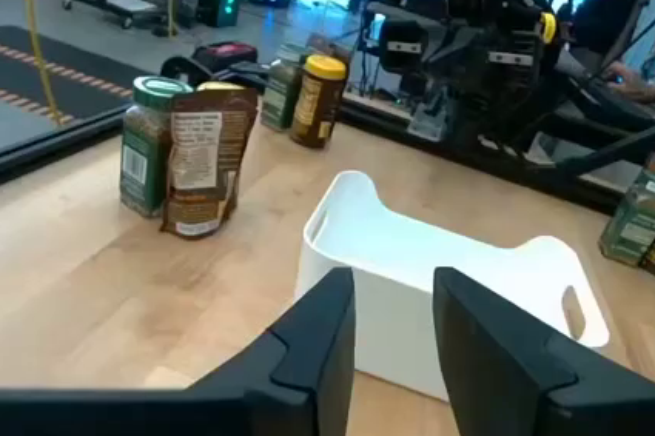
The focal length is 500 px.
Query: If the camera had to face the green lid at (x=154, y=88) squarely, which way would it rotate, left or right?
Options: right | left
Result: left
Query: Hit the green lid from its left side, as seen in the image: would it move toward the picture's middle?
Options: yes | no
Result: yes
